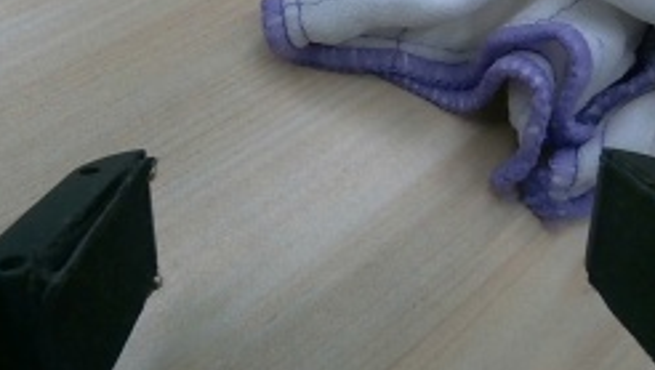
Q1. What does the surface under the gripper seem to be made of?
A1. It seems to be made of light wood or a wood-look laminate.

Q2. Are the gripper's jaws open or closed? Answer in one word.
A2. Open

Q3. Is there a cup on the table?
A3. No, there isn't one.

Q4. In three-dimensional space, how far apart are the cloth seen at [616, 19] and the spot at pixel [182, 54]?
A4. 10.9cm

